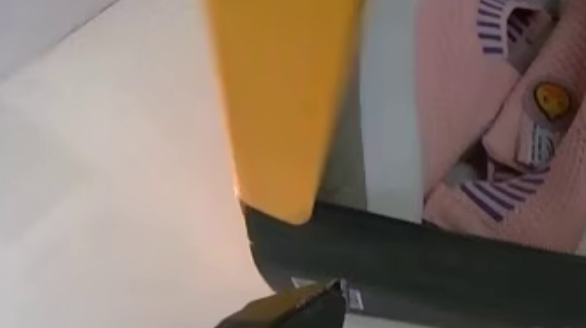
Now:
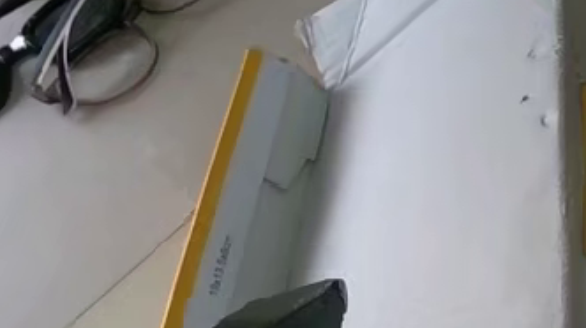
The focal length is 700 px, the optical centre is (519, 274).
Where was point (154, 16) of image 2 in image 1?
out of view
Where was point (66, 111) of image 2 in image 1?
out of view
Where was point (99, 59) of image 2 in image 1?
out of view
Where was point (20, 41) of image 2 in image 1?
out of view
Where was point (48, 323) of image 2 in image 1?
out of view
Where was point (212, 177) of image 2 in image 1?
out of view
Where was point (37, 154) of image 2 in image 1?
out of view
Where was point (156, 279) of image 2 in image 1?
out of view
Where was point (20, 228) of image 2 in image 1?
out of view
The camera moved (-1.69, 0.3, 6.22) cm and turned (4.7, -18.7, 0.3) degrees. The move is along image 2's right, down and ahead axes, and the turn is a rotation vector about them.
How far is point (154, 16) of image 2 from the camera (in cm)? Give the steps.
Same point in image 1: out of view, so can't triangulate
Estimated depth ≈ 35.2 cm
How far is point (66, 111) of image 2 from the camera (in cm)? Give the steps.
Same point in image 1: out of view, so can't triangulate
Estimated depth ≈ 32.5 cm
